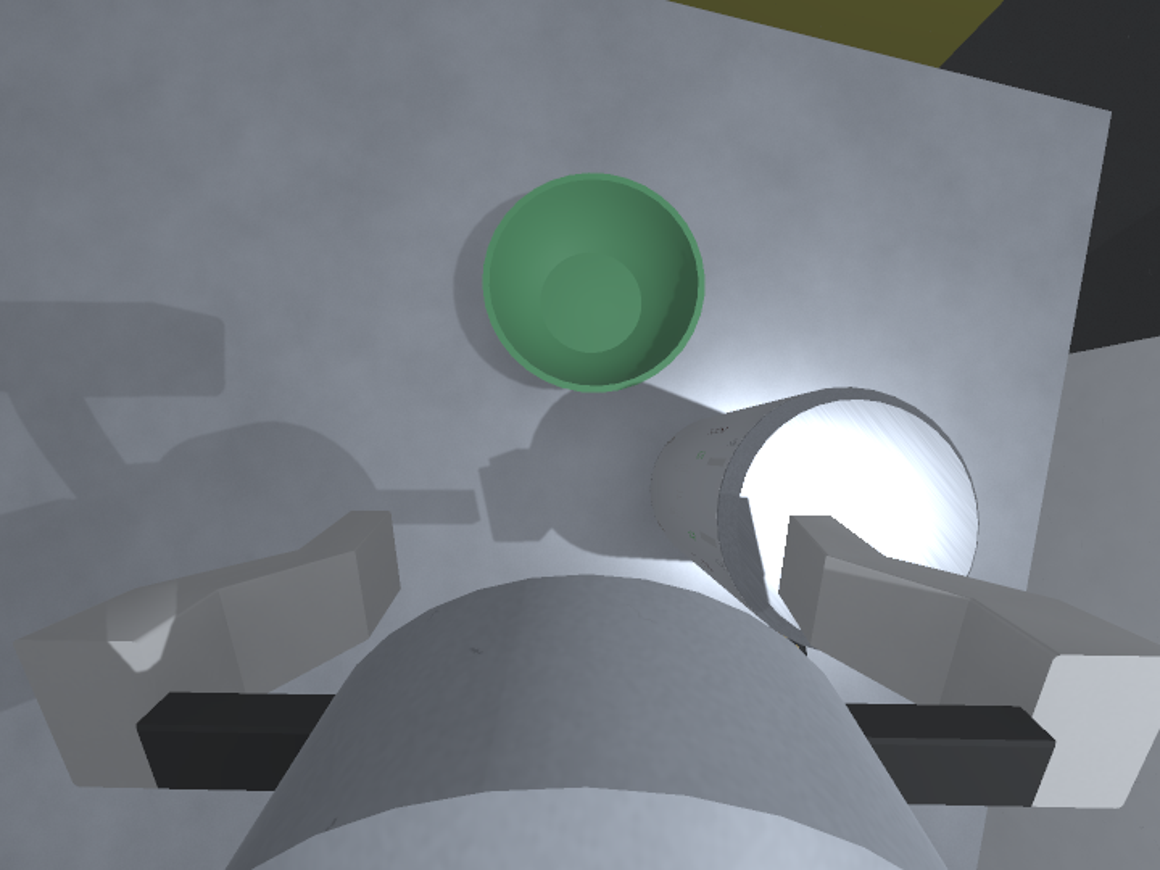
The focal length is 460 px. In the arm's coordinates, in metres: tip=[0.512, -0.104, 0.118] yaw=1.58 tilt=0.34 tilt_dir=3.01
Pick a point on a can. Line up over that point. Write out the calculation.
Can: pixel (812, 472)
Going straight down, the gripper lands at: (576, 500)
Error right in the image ≈ 0.061 m
Error up in the image ≈ 0.019 m
Image right, in the arm's axes = (cos(yaw), sin(yaw)) = (cos(1.58), sin(1.58)) = (-0.009, 1.000)
Image up, in the arm's axes = (-sin(yaw), cos(yaw)) = (-1.000, -0.009)
Move = error right · image right + error up · image up = 0.061 · (-0.009, 1.000) + 0.019 · (-1.000, -0.009) = (-0.020, 0.061) m
Target = tip + move = (0.512, -0.104) + (-0.020, 0.061) = (0.492, -0.043) m
Distance to move = √((-0.020)² + 0.061²) = 0.064 m
Lined up already (within 0.02 m)? 0.064 ≥ 0.02, so no
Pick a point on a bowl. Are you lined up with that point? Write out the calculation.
Bowl: pixel (593, 282)
Going straight down, the gripper lands at: (576, 500)
Error right in the image ≈ 0.007 m
Error up in the image ≈ 0.110 m
Image right, in the arm's axes = (cos(yaw), sin(yaw)) = (cos(1.58), sin(1.58)) = (-0.009, 1.000)
Image up, in the arm's axes = (-sin(yaw), cos(yaw)) = (-1.000, -0.009)
Move = error right · image right + error up · image up = 0.007 · (-0.009, 1.000) + 0.110 · (-1.000, -0.009) = (-0.110, 0.006) m
Target = tip + move = (0.512, -0.104) + (-0.110, 0.006) = (0.402, -0.098) m
Distance to move = √((-0.110)² + 0.006²) = 0.110 m
Lined up (within 0.02 m)? 0.110 ≥ 0.02, so no
